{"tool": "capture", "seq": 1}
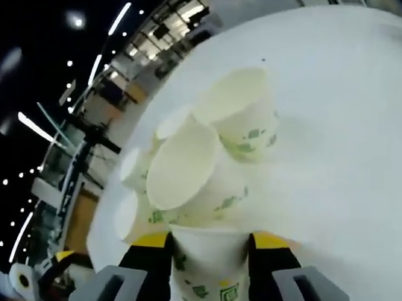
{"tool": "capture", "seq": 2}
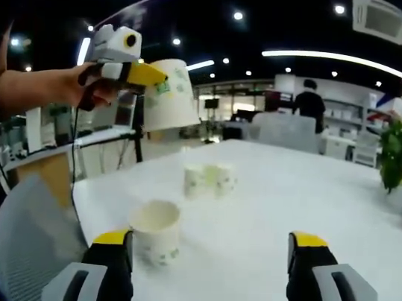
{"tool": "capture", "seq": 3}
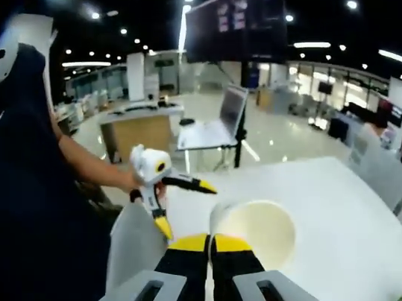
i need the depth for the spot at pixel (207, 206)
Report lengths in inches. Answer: As far as I can tell, the spot at pixel (207, 206) is 23in from the camera.
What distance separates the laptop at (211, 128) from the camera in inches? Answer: The camera depth at the laptop at (211, 128) is 34in.
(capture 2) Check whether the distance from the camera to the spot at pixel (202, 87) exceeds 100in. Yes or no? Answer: yes
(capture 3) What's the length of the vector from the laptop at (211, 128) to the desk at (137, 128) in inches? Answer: The direct distance between the laptop at (211, 128) and the desk at (137, 128) works out to 57in.
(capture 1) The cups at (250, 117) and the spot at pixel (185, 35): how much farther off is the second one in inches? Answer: From the camera, the spot at pixel (185, 35) is more distant than the cups at (250, 117) by 147in.
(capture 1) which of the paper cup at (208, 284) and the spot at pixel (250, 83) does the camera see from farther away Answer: From the camera's viewpoint, the farther of the paper cup at (208, 284) and the spot at pixel (250, 83) is the spot at pixel (250, 83).
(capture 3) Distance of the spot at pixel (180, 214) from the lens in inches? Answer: The spot at pixel (180, 214) is at a depth of 21in.
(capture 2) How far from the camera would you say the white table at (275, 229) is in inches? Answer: Measured from the camera, the white table at (275, 229) is 11in away.
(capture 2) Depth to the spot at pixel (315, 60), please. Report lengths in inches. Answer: The distance between the lens and the spot at pixel (315, 60) is 129in.
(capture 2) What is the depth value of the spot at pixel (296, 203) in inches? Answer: Looking through the camera, the spot at pixel (296, 203) is about 14in away.
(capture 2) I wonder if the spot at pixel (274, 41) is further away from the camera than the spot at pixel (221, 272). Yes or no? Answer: yes
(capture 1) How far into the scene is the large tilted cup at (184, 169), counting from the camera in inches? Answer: The range from the camera to the large tilted cup at (184, 169) is 4in.
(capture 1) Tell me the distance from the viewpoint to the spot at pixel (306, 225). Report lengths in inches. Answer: The estimated depth of the spot at pixel (306, 225) from the camera is 4in.
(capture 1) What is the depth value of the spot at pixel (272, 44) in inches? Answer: The camera's distance to the spot at pixel (272, 44) comes out to 12in.
